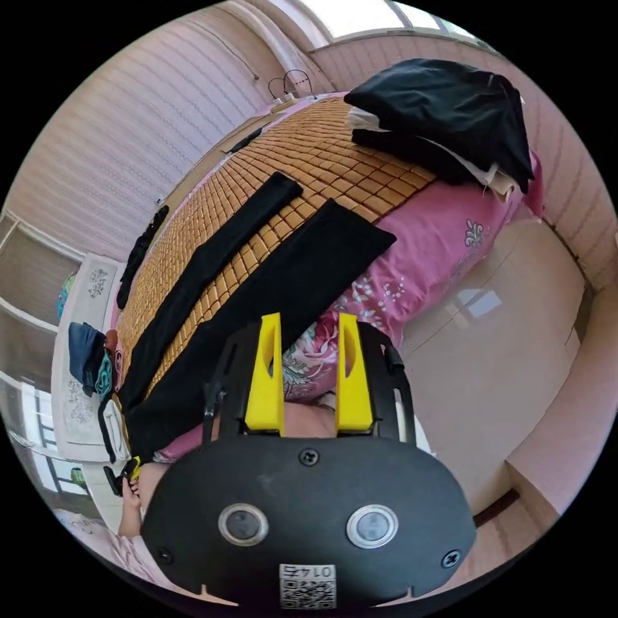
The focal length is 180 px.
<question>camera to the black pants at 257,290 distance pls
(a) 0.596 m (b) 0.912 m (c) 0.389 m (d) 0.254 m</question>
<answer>d</answer>
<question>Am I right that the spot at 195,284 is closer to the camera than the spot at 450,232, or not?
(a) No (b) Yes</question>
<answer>a</answer>
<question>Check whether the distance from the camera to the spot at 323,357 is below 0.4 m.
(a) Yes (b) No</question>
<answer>a</answer>
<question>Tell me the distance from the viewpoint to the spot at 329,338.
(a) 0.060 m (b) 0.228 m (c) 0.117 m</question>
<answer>b</answer>
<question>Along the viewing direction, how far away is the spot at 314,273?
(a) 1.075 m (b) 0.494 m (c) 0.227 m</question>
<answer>c</answer>
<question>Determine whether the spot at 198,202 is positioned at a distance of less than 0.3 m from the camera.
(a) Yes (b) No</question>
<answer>b</answer>
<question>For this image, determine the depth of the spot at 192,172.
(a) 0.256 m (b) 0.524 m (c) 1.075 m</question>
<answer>c</answer>
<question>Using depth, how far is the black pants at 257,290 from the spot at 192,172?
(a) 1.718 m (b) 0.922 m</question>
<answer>a</answer>
